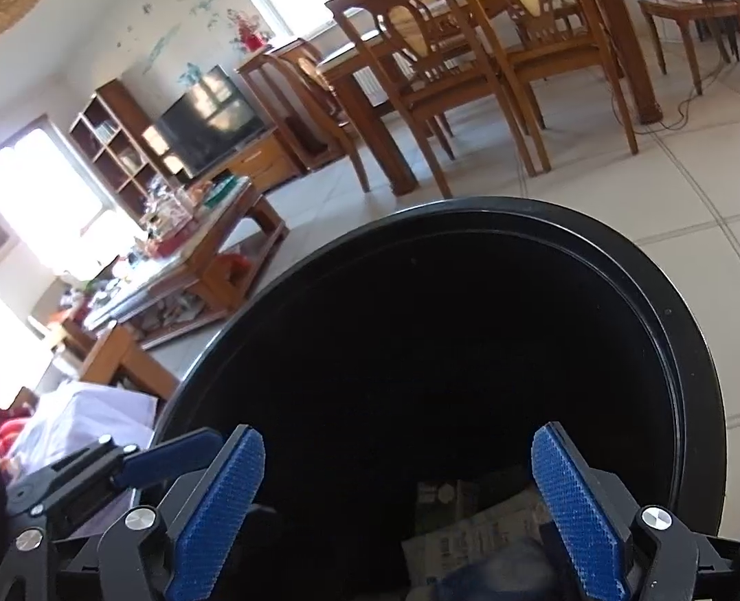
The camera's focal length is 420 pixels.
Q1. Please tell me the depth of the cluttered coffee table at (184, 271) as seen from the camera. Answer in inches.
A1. 77.8 in

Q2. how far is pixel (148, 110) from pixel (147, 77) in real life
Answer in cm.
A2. 38.7 cm

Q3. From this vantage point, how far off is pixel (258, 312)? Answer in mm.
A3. 299 mm

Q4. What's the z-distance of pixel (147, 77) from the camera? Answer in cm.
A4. 357.9 cm

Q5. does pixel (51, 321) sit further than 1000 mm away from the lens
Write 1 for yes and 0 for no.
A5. 1

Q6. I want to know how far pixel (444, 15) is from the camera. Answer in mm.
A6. 1366 mm

